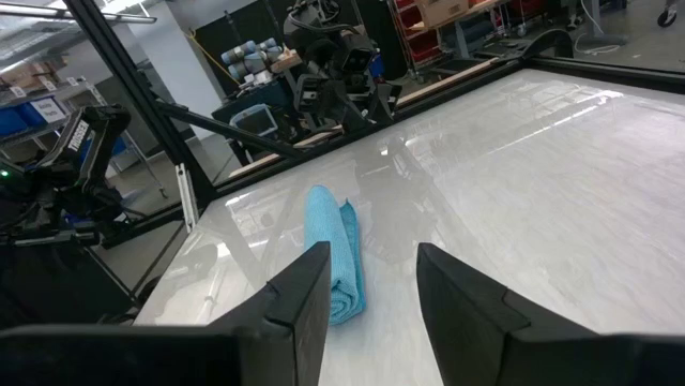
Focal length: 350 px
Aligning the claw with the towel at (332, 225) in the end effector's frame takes 22 millimeters to the left and 102 millimeters down.
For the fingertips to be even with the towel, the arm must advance 233 millimeters.
